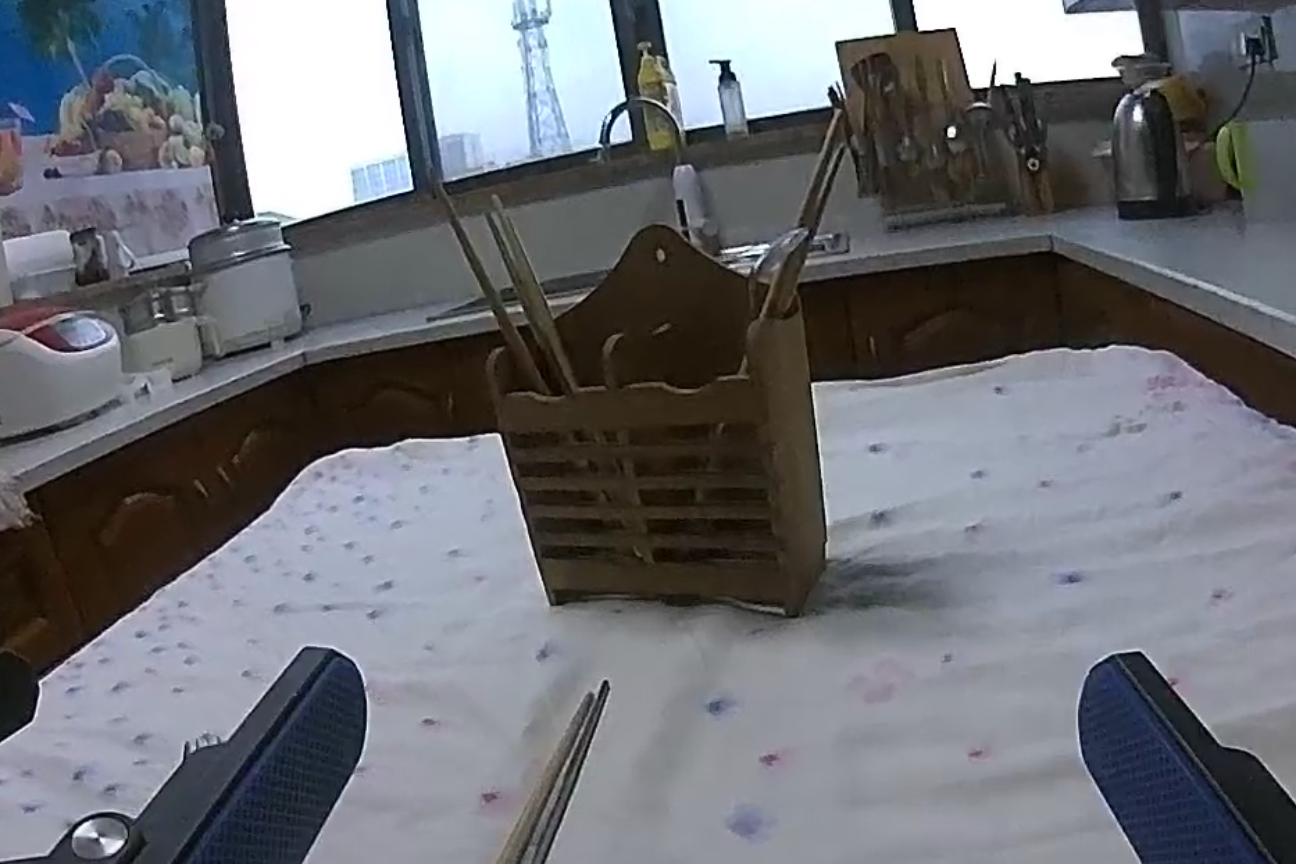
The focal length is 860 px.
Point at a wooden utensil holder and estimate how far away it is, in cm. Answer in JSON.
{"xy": [673, 478], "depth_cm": 39.7}
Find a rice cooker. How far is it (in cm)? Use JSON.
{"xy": [32, 371], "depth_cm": 111.6}
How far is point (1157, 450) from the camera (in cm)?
47.7
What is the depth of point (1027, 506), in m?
0.452
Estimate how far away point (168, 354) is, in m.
1.518
